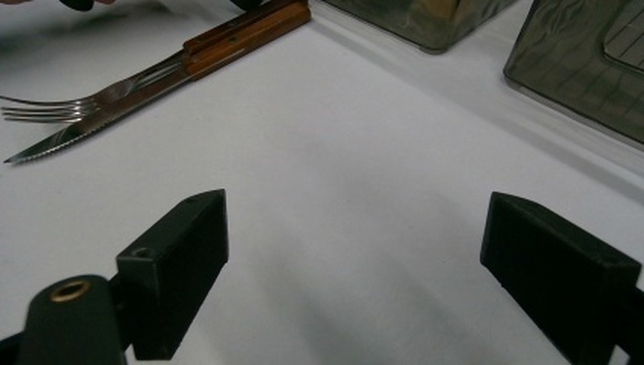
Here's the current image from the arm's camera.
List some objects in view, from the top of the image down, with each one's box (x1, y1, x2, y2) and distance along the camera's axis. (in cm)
- gray transparent plastic container: [504, 0, 644, 149]; 14.9 cm
- steak knife: [5, 0, 311, 163]; 21.3 cm
- fork: [0, 52, 182, 123]; 19.8 cm

